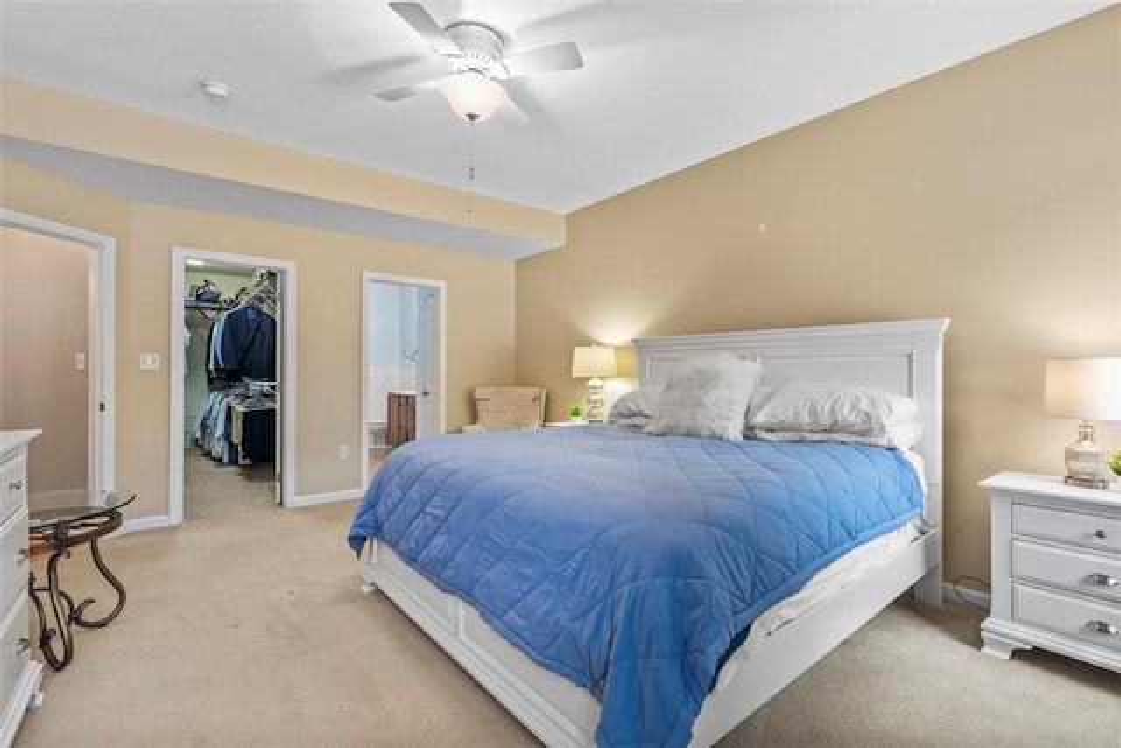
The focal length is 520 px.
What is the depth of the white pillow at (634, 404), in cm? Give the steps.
Edge pixels: (609, 409), (655, 409)
Real size ~ 30.9 cm
Size in the image = 655 - 609 = 46 px
Depth = focal length * real size / size in the image = 520 * 30.9 / 46 = 349.3 cm
